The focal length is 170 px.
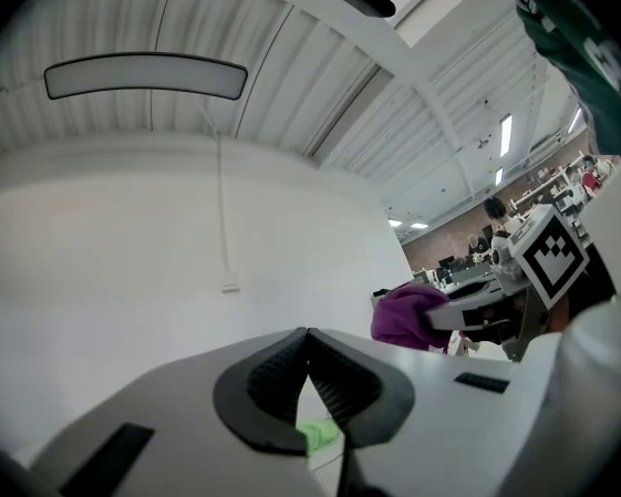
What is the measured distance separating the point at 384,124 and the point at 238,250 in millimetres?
1872

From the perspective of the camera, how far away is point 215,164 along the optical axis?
0.966 meters

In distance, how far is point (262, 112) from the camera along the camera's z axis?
3.502 feet

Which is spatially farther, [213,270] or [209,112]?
[209,112]

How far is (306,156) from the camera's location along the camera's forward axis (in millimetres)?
1597

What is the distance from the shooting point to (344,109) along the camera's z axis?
47.77 inches

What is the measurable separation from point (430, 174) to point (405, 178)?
1.927 ft

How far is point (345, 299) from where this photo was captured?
1080 millimetres

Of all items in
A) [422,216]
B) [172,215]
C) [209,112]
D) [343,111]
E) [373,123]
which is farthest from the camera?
[422,216]

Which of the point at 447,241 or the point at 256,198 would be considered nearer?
the point at 256,198

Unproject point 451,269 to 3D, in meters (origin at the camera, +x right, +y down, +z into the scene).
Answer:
(3.551, 0.531, 3.531)

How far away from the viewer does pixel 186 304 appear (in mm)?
596

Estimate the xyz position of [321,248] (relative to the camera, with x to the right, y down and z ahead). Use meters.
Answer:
(0.077, 0.000, 1.154)

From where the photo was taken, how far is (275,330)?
759 mm

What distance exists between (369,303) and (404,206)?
10.546 feet

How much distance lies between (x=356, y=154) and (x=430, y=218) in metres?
4.589

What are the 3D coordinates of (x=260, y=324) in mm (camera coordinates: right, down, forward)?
(-235, 366, 735)

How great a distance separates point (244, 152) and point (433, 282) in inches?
163.89

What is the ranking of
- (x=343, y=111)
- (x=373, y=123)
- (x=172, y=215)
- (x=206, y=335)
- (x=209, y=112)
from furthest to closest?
(x=373, y=123) → (x=343, y=111) → (x=209, y=112) → (x=172, y=215) → (x=206, y=335)

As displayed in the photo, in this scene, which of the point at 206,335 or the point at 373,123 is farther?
the point at 373,123

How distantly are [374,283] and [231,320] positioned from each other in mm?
1091

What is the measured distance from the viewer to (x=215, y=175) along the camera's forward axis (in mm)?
932

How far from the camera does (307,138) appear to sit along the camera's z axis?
4.698 ft
